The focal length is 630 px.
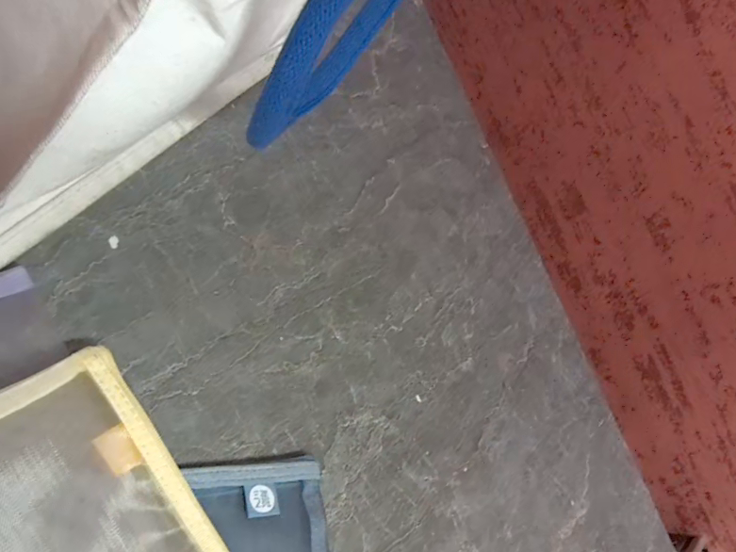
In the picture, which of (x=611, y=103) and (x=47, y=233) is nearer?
(x=47, y=233)

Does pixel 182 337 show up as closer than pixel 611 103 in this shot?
Yes

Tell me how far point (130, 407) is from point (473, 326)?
12.47 inches

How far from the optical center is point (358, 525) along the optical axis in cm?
39.9

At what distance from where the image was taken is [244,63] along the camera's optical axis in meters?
0.31

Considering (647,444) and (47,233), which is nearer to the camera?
(47,233)

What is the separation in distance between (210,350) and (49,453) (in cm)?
10.6

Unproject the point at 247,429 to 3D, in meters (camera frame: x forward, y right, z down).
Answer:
(0.381, -0.070, 0.087)

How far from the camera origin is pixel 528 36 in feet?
2.41

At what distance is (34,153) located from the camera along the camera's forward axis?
277 millimetres

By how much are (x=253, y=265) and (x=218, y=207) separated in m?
0.04

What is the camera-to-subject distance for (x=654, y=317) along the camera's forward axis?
67.7cm

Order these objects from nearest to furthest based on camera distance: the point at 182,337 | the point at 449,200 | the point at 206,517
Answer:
the point at 206,517 < the point at 182,337 < the point at 449,200

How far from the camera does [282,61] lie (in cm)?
28.8

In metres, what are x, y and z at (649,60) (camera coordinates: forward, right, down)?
(0.649, 0.291, -0.203)

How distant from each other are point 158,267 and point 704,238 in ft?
1.74

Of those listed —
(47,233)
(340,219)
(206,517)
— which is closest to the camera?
(206,517)

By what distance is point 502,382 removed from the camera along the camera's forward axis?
21.88 inches

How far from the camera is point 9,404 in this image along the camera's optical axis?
0.968 feet

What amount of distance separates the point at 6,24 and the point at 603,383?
65.9cm

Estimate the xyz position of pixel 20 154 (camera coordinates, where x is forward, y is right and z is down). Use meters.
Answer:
(0.286, -0.142, -0.045)

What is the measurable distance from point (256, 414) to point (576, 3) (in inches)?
21.56

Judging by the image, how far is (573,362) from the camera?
64.6 centimetres
